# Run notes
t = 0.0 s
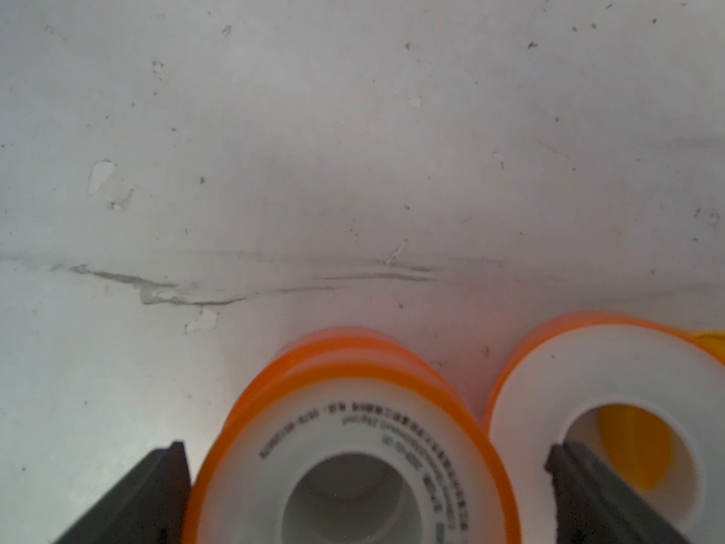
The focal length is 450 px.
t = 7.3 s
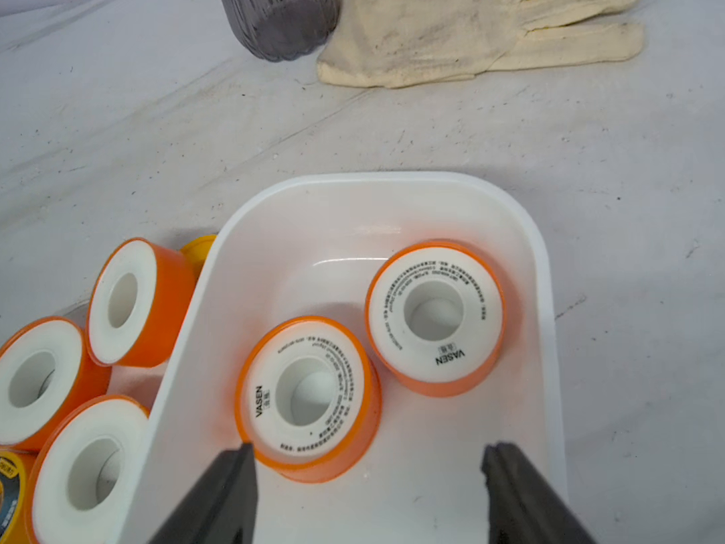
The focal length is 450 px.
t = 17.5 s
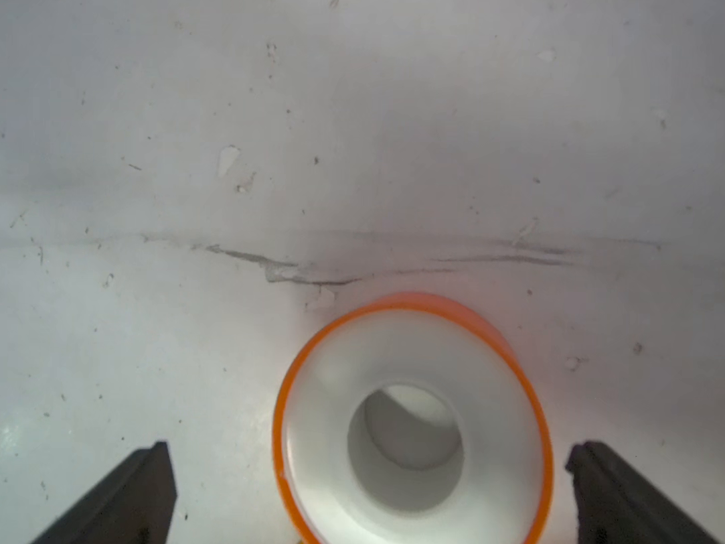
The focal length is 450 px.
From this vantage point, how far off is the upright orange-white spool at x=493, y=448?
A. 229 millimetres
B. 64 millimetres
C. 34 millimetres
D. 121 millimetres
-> D
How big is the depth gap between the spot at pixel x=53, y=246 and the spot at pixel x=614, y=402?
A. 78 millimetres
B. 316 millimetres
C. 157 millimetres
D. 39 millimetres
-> D
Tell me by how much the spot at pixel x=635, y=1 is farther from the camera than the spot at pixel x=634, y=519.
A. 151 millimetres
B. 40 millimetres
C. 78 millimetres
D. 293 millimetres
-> B
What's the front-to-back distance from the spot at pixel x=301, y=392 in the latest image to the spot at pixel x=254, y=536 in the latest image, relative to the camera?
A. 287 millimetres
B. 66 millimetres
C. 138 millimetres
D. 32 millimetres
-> D
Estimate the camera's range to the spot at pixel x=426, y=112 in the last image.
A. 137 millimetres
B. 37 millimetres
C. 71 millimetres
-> A
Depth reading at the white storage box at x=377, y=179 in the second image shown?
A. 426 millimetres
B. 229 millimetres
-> B
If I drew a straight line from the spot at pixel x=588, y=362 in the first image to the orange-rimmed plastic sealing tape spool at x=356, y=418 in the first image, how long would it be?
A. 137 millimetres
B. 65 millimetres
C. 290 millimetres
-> B
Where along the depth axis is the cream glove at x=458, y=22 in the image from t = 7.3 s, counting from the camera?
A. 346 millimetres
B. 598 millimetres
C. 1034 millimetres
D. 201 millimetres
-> A
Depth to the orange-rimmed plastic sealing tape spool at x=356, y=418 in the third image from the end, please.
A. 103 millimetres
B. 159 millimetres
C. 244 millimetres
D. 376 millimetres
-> A
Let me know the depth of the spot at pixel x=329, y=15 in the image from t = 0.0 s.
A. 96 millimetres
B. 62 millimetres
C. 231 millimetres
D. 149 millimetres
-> D
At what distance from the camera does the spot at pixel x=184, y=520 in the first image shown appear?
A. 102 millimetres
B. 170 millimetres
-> A
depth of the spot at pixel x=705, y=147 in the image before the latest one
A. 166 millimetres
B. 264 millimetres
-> B
